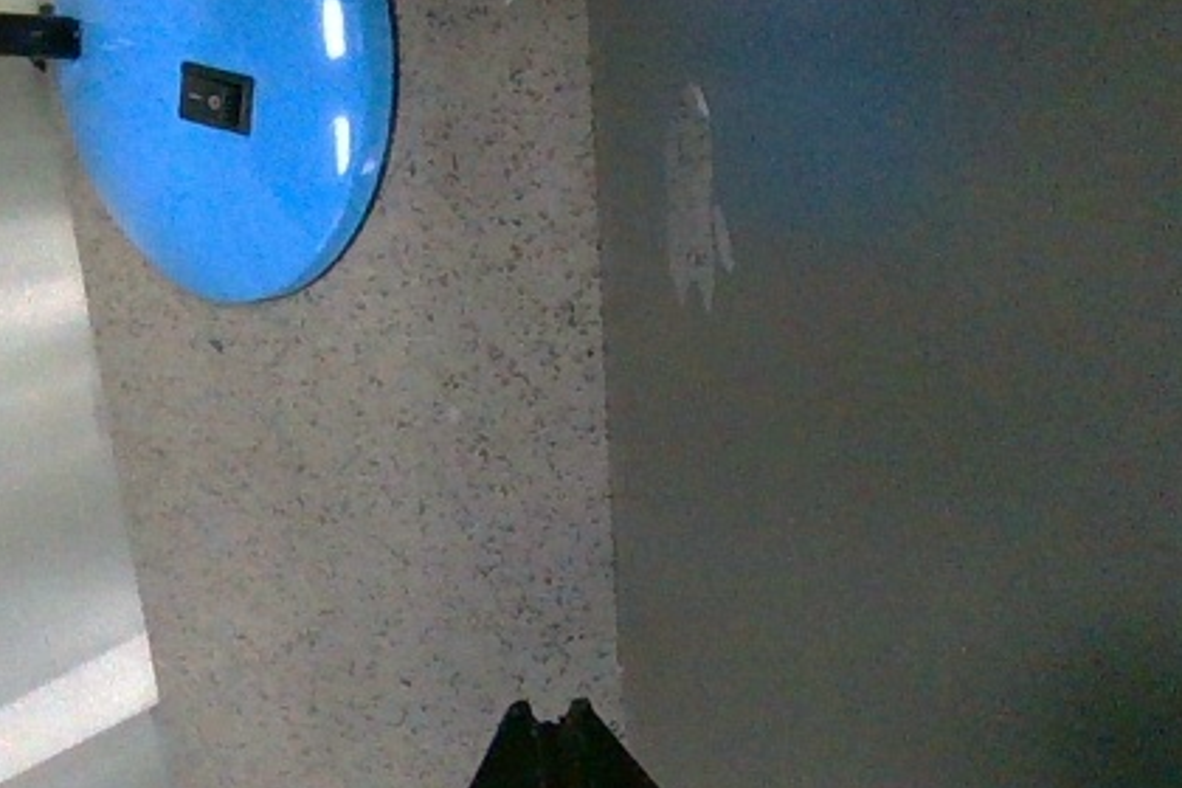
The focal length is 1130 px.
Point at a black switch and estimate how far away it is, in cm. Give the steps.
Location: (218, 94)
Edge pixels: (181, 89), (252, 107)
Apparent span = sqrt((252 - 181)**2 + (107 - 89)**2) = 73 px
Physical span ~ 2.0 cm
Distance = focal length * physical span / apparent span = 1130 * 2.0 / 73 = 31.0 cm
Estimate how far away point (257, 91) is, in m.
0.292
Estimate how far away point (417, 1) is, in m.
0.282
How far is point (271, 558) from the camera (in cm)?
38.9
